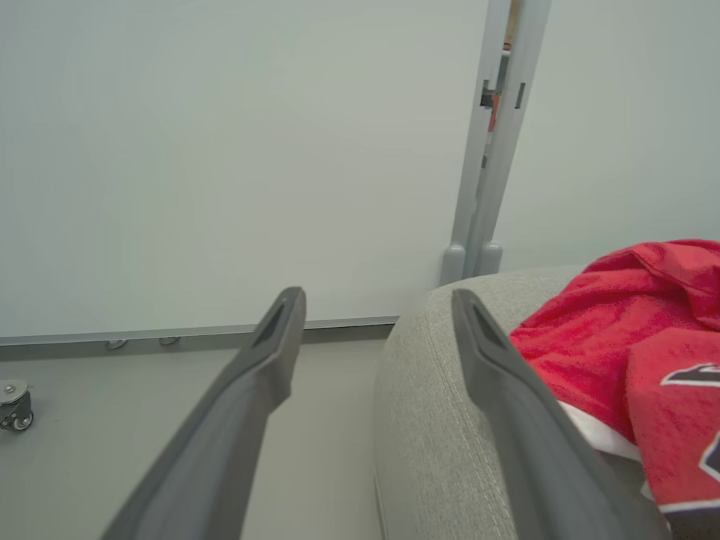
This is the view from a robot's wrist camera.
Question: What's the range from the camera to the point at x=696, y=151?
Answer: 0.588 m

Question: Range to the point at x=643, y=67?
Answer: 0.512 m

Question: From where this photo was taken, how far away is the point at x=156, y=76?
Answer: 0.461 m

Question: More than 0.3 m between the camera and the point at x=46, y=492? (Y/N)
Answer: Y

